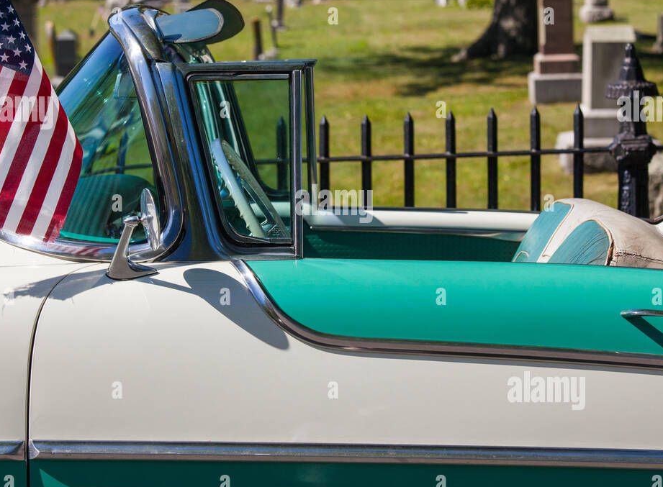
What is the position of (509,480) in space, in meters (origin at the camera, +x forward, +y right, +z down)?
(1.96, 0.36, 0.49)

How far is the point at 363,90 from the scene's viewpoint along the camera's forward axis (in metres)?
15.4

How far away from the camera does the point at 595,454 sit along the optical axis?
6.35 feet

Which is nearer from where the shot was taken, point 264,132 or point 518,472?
point 518,472

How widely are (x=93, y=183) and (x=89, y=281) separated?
0.42 meters

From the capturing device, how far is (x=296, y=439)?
6.44 feet

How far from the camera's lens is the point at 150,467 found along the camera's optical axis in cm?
198

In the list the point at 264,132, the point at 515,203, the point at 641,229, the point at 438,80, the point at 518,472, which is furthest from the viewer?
the point at 438,80

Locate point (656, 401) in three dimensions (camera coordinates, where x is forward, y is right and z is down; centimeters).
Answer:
(192, 65, 32)

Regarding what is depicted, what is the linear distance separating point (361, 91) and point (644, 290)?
13.6 m

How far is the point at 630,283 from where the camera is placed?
2.03 m

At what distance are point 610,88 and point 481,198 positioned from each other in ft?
10.5

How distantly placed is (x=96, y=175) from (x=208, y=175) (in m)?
0.41

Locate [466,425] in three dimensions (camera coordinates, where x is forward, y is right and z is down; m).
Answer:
(1.94, 0.27, 0.37)

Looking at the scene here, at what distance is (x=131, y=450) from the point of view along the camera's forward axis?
1974 mm

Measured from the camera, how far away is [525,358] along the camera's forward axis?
76.4 inches

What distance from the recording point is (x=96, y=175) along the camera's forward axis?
2465 millimetres

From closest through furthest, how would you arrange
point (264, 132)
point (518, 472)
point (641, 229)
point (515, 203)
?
point (518, 472) < point (641, 229) < point (264, 132) < point (515, 203)

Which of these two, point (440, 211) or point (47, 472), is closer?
point (47, 472)

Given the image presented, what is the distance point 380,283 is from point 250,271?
29 centimetres

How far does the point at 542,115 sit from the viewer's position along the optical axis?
12958mm

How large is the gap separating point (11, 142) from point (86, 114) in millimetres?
324

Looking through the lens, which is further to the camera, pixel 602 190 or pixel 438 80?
pixel 438 80
